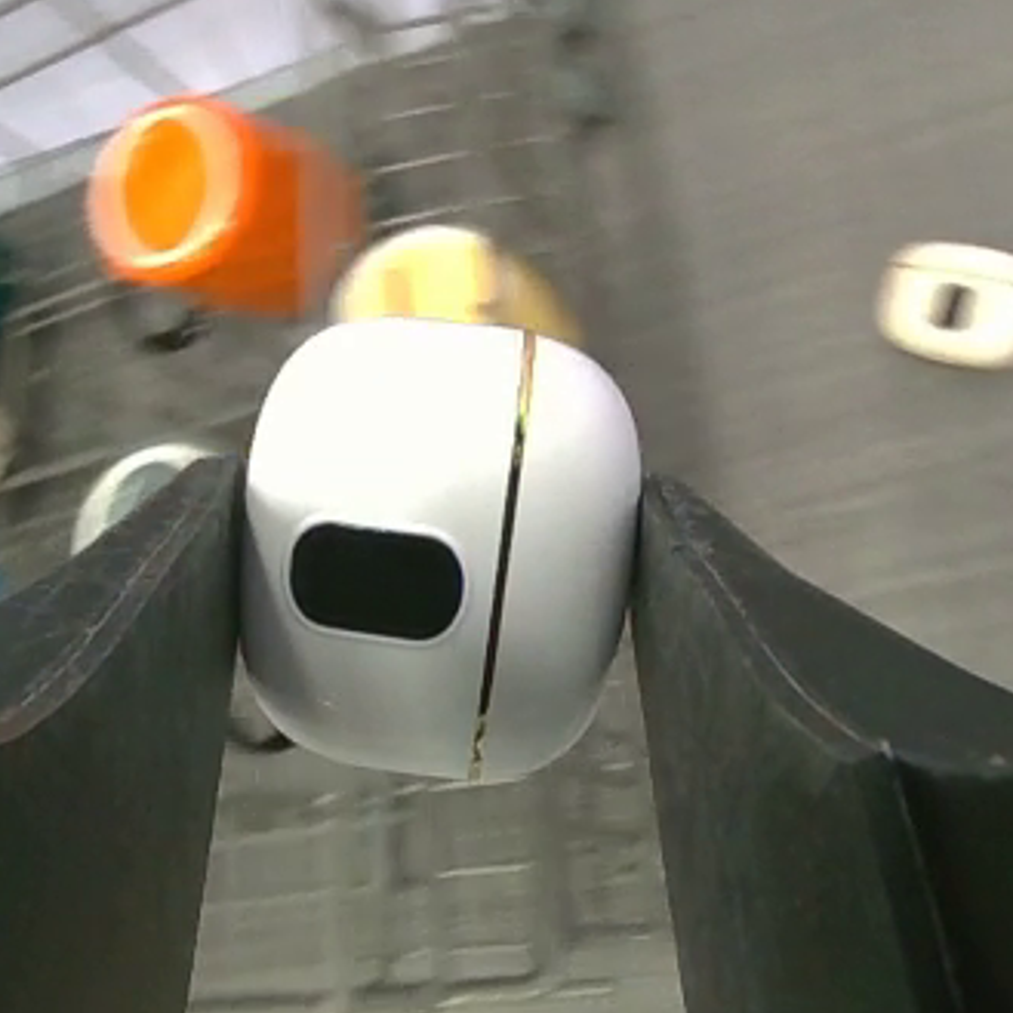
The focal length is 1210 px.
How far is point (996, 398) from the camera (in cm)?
44.4
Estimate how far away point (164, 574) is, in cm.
10.3
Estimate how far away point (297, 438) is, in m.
0.13
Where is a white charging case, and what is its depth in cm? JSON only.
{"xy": [441, 469], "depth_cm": 12.6}
